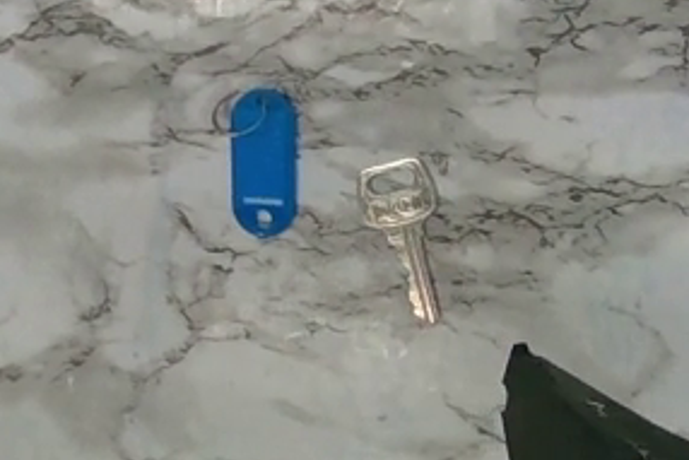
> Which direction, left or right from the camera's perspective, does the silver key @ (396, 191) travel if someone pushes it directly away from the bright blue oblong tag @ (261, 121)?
right
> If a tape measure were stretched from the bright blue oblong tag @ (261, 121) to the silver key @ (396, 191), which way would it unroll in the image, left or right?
right
